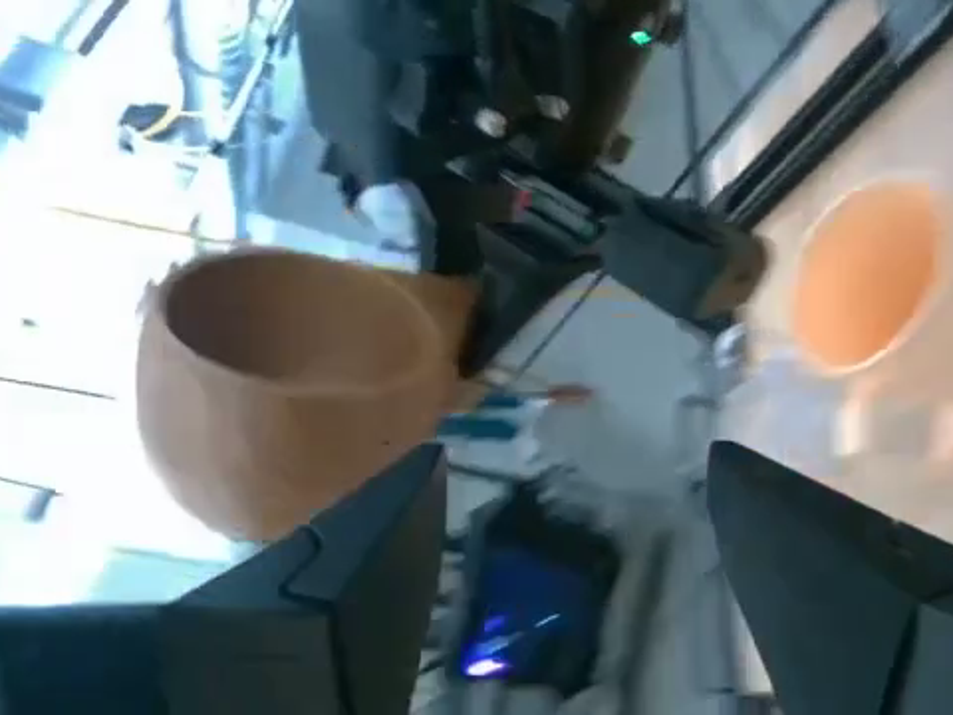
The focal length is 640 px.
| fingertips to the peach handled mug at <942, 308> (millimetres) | 185 |
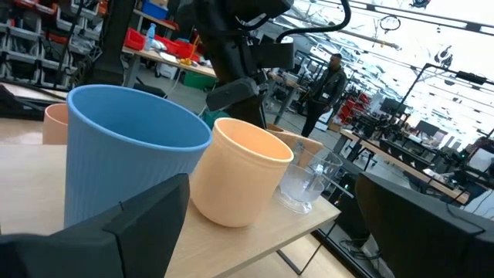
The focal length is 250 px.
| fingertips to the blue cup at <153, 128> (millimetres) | 113 |
